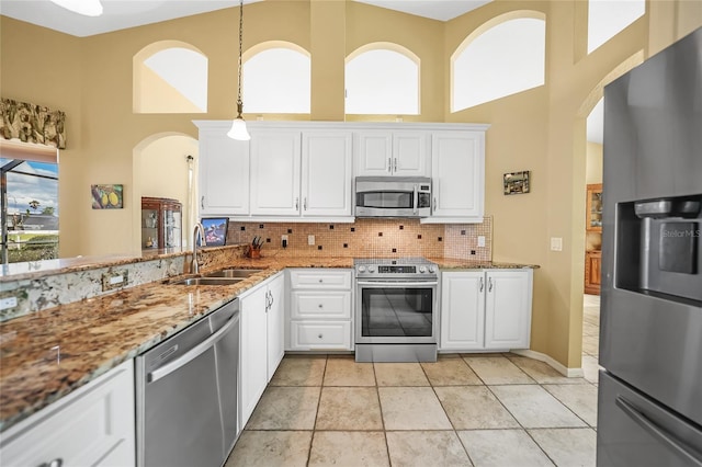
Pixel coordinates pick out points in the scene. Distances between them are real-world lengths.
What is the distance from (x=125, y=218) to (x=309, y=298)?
258 centimetres

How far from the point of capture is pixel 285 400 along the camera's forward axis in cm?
213

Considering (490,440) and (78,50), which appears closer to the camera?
(490,440)

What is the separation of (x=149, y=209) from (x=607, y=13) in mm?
5561

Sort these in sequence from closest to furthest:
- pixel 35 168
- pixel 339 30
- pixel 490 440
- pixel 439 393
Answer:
pixel 490 440 < pixel 439 393 < pixel 339 30 < pixel 35 168

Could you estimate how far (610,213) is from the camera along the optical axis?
1098mm

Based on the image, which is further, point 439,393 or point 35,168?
point 35,168

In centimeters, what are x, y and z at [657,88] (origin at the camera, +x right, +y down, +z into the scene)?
(96, -46, 91)

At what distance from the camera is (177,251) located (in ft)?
6.87

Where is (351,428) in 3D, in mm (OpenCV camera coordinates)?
(4, 1245, 1847)

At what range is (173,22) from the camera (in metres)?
3.51

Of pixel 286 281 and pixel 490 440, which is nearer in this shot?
pixel 490 440

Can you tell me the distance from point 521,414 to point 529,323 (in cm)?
108

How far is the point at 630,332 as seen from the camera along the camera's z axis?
1003mm

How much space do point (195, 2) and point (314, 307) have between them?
3692 millimetres

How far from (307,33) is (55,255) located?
4.54 meters

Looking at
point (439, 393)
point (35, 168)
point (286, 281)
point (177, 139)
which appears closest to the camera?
point (439, 393)

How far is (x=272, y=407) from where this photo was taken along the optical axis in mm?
2047

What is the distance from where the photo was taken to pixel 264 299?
211cm

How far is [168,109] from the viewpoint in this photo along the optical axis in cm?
536

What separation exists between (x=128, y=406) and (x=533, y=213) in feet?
10.6

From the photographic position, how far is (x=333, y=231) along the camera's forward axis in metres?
3.47

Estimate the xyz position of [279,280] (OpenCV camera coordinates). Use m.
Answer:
(-0.63, 0.41, 2.54)
